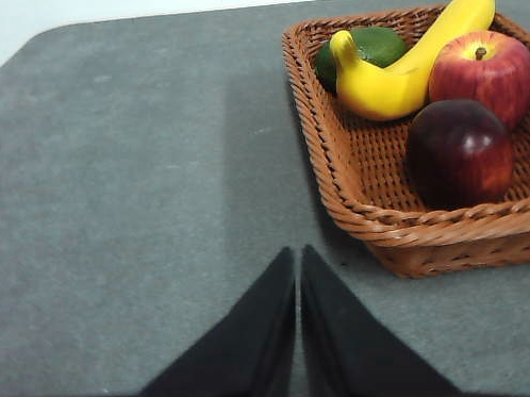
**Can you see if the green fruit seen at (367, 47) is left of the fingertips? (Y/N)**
N

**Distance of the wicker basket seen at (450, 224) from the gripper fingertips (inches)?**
4.5 in

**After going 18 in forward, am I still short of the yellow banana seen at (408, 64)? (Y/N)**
N

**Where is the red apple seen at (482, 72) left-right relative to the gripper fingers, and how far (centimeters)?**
Right: 11.9 cm

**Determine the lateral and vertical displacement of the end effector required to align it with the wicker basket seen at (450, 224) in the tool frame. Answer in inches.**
Right: 2.6 in, then down: 1.5 in

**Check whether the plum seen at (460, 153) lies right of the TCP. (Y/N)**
Y

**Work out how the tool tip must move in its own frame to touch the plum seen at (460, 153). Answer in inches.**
Right: 3.4 in, then down: 1.0 in, then forward: 5.6 in

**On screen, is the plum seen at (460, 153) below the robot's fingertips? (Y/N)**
N

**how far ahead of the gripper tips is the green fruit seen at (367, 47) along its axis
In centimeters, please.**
29.8 cm

